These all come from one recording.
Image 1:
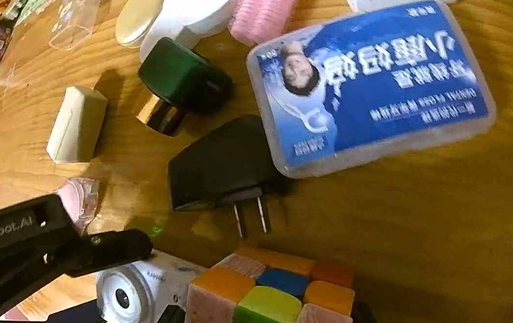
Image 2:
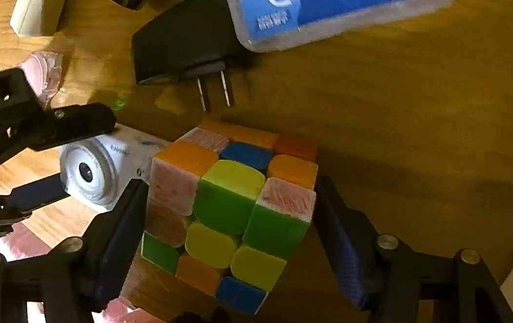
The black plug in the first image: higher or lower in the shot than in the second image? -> Lower
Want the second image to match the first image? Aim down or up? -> Up
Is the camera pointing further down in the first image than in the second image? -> No
